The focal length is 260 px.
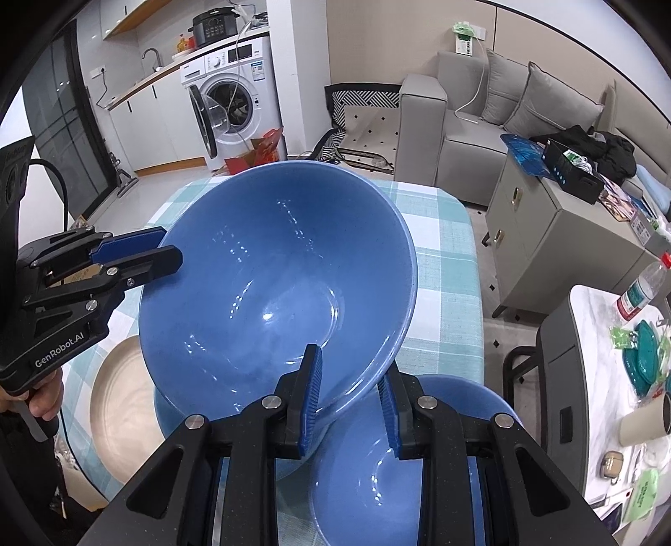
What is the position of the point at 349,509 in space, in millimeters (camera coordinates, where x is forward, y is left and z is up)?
(145, -2, -168)

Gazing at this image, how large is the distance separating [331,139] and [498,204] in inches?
47.42

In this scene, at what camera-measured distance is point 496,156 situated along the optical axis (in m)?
0.808

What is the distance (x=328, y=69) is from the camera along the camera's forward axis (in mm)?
1211

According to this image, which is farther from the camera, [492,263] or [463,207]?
[492,263]

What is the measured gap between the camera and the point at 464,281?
0.327 meters

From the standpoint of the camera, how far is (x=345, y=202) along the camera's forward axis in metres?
0.150

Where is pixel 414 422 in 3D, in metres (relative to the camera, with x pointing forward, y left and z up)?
(0.071, -0.021, -0.041)

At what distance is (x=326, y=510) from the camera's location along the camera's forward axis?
128 mm

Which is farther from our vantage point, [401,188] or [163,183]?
[163,183]

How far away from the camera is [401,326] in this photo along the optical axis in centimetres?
10.2

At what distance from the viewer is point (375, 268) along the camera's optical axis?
0.143 m

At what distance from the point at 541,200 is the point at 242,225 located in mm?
627

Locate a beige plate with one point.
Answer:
(120,399)

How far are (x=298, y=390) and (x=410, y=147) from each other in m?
1.084

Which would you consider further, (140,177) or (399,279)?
(140,177)

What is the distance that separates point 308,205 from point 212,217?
0.230ft

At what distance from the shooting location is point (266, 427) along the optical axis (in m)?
0.065
